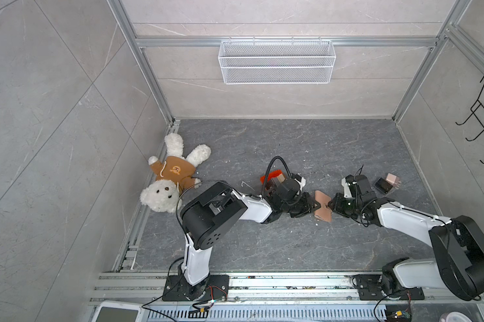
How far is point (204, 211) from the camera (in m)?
0.513
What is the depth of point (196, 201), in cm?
52.6
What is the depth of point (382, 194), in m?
0.951
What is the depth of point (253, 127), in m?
1.199
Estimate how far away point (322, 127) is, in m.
1.198
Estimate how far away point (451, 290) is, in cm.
45.3
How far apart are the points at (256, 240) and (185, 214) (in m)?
0.408
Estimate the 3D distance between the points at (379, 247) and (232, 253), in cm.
51.5
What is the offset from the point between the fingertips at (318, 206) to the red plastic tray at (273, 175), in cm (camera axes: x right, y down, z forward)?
-16.9, -10.3, 9.0
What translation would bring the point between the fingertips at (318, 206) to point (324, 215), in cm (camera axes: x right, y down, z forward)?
2.0, 3.5, 0.4
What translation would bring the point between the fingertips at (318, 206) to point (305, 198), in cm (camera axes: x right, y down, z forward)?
-6.0, -4.7, -7.3
